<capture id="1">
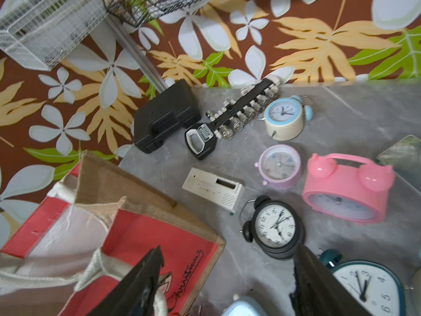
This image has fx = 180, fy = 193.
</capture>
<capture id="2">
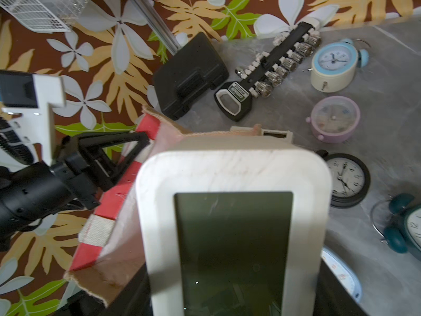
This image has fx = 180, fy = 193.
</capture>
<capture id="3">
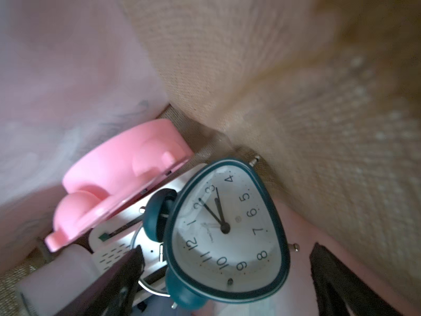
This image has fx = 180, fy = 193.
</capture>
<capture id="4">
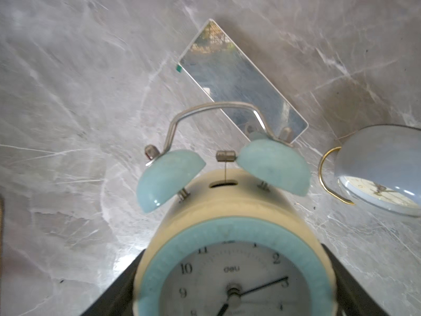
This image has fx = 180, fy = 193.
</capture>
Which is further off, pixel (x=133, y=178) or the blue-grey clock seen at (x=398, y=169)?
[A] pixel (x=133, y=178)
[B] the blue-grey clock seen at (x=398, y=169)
A
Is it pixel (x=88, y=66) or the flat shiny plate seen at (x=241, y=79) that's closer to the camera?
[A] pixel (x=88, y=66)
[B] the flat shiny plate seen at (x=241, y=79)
B
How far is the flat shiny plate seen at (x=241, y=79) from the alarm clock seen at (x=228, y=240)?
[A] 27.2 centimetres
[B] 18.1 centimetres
B
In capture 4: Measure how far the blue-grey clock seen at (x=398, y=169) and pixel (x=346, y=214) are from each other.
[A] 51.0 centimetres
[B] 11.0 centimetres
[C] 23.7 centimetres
B
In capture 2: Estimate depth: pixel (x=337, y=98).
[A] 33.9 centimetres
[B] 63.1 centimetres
A
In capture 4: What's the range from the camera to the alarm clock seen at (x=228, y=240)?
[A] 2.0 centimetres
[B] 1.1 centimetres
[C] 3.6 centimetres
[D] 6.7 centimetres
D
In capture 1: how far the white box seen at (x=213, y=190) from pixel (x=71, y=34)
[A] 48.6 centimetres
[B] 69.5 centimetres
A
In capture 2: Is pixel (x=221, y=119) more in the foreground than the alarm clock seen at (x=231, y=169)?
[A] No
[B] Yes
A
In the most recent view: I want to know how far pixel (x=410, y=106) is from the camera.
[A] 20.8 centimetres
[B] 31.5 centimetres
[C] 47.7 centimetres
A
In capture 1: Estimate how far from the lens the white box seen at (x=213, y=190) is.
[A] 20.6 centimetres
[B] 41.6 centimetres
B
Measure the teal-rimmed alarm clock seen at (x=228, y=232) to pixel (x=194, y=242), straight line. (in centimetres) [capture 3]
2.3 centimetres.
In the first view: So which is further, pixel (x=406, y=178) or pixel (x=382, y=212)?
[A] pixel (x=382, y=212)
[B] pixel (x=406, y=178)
B
